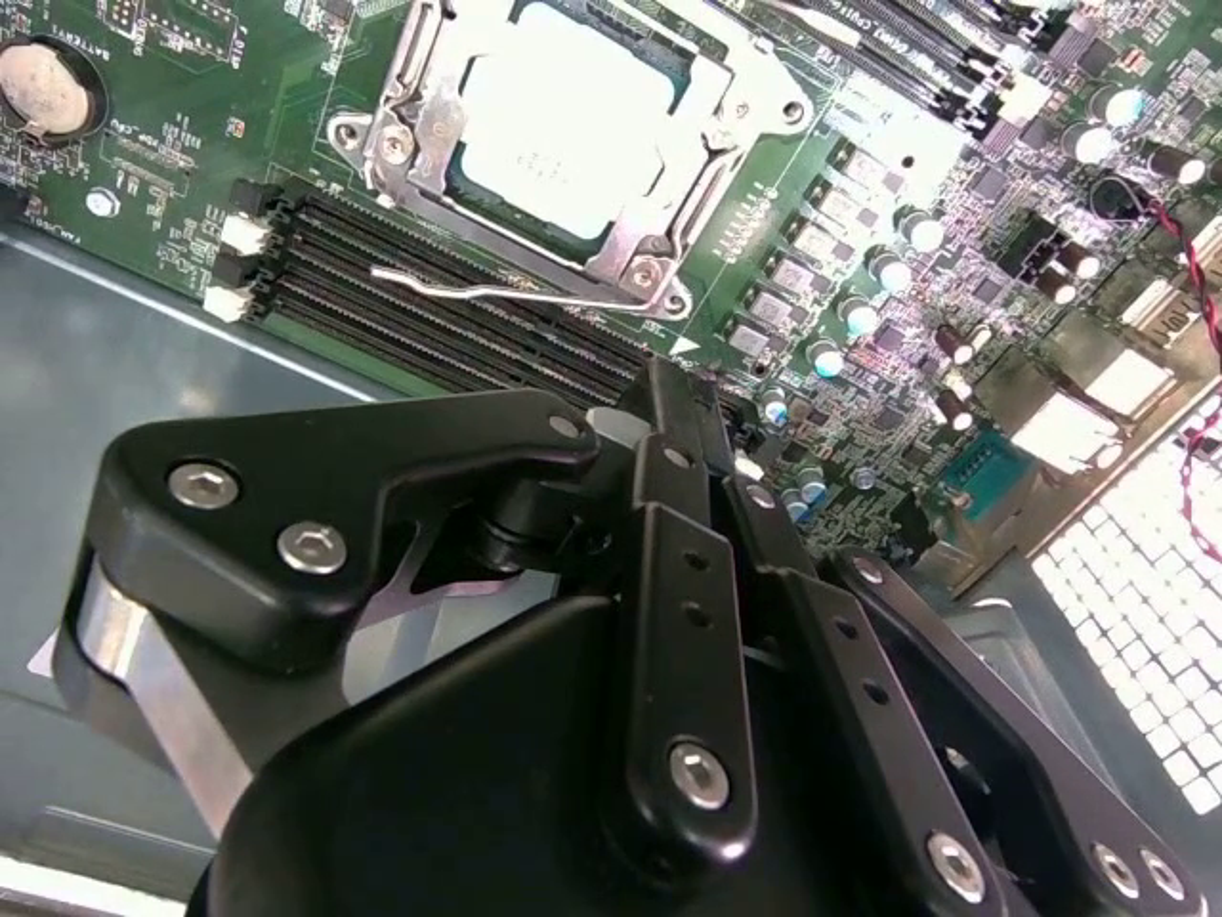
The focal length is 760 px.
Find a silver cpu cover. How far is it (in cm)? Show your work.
Position in the image: (575, 132)
Edges: (403, 32), (723, 191)
Apparent size = sqrt((723 - 403)^2 + (191 - 32)^2) = 357 px
Actual size ≈ 8.3 cm
Distance from the camera = focal length * actual size / apparent size = 760 * 8.3 / 357 = 17.7 cm
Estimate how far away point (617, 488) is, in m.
0.115
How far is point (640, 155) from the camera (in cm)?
18.1
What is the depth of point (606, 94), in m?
0.173
